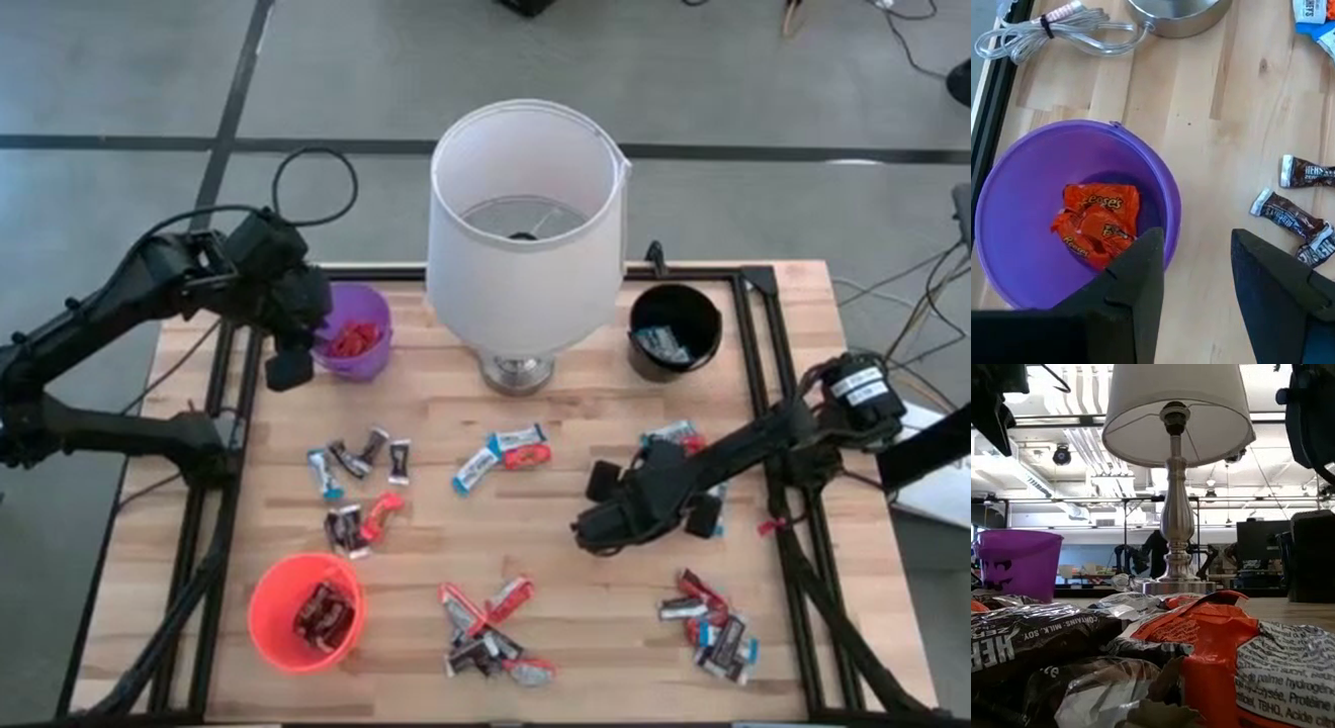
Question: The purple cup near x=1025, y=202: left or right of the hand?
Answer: Left

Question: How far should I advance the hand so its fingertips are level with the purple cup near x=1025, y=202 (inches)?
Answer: About 6.4 inches

